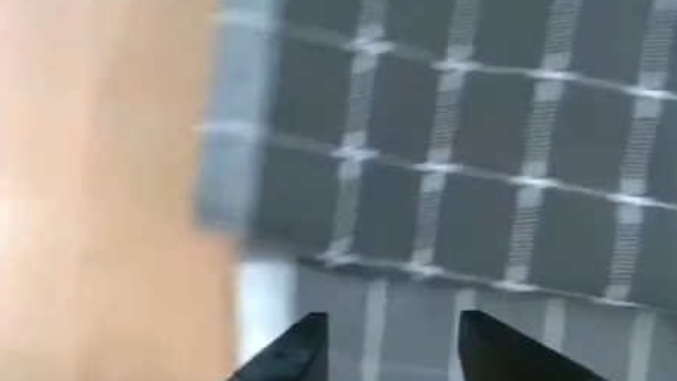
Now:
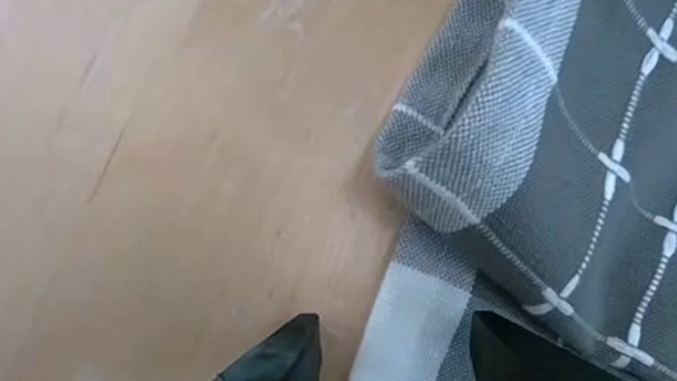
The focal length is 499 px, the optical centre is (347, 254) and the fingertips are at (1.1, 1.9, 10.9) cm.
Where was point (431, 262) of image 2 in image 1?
[255, 255]
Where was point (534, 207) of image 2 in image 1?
[278, 212]
